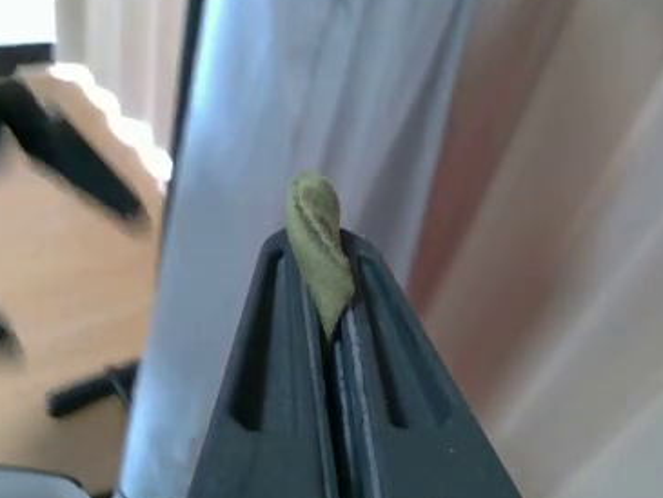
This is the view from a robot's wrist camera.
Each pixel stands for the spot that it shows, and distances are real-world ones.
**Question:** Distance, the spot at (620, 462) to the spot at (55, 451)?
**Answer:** 76.2 cm.

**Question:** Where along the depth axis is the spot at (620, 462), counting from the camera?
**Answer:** 65.8 cm.

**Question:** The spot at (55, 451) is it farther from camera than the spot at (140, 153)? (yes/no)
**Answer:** No.

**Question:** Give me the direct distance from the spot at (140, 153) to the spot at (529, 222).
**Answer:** 83.5 cm.

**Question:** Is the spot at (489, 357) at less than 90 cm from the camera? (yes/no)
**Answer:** Yes.

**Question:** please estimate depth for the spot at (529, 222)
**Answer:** 63.7 cm.

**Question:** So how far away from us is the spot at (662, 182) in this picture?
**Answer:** 53.7 cm.

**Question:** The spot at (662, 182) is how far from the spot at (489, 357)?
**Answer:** 29.1 cm.

